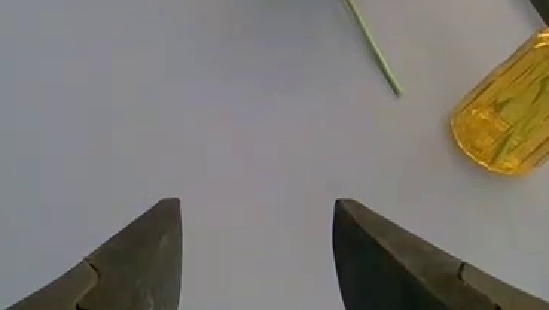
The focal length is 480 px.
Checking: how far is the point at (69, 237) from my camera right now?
26.2 centimetres
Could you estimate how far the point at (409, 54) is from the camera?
40.2 centimetres
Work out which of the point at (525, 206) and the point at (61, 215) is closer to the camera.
the point at (61, 215)
